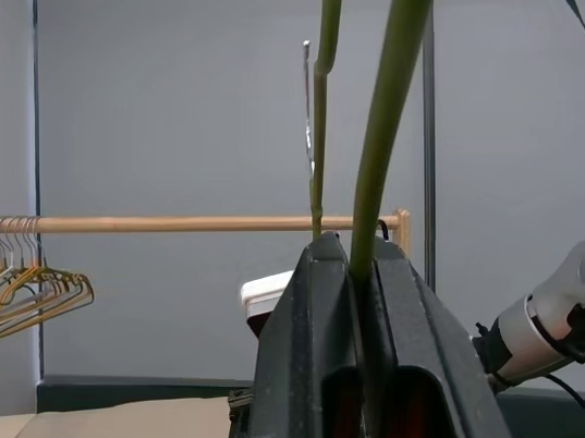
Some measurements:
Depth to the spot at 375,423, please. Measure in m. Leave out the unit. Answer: 0.067
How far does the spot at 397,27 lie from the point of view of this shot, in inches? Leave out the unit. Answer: 2.3
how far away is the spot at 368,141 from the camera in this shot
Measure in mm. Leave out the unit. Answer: 66
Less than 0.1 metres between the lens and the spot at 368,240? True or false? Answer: true
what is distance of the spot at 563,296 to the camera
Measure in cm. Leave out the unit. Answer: 34.0
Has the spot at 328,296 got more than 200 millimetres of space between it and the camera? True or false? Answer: false
